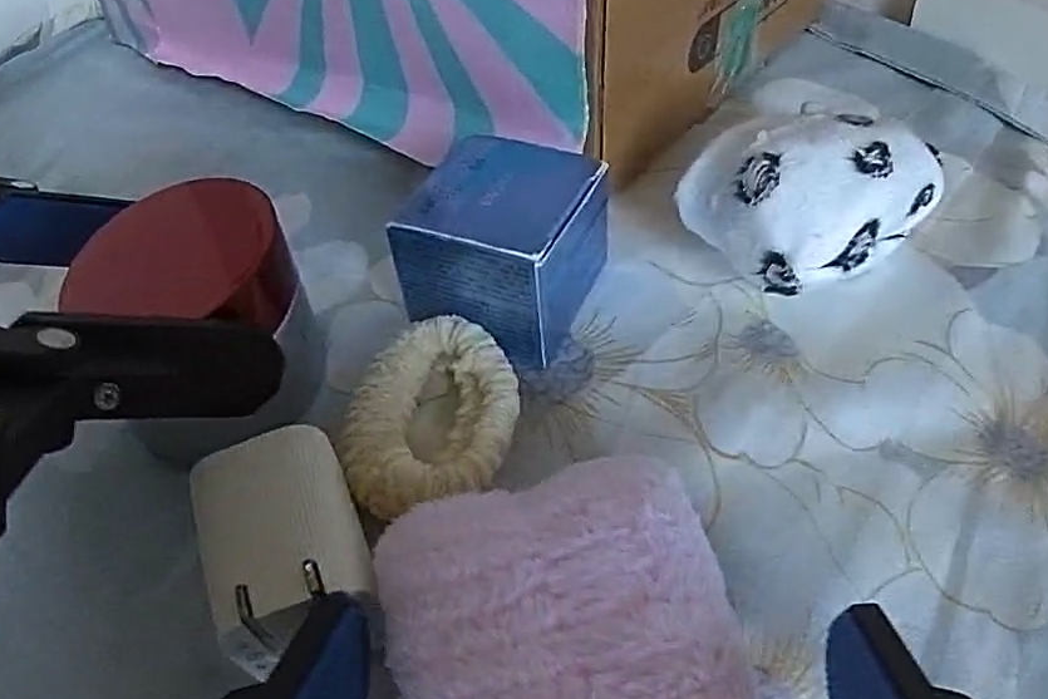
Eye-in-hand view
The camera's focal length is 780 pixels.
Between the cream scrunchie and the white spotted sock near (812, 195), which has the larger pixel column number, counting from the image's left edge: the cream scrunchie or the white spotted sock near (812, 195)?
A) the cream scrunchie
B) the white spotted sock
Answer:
B
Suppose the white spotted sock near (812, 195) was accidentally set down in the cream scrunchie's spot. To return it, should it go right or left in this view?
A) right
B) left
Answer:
A
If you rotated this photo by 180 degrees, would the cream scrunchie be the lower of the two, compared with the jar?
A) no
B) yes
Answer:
A
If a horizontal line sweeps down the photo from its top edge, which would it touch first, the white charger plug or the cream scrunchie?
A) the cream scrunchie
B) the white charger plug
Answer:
A
